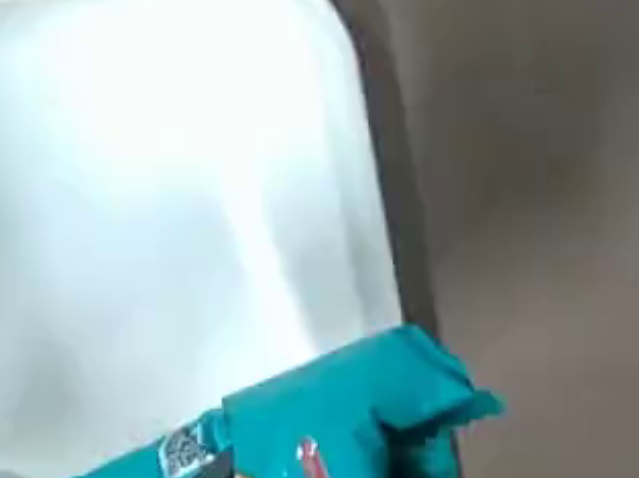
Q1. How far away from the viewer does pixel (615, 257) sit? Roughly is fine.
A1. around 218mm

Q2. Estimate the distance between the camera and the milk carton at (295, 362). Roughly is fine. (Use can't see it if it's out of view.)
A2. can't see it

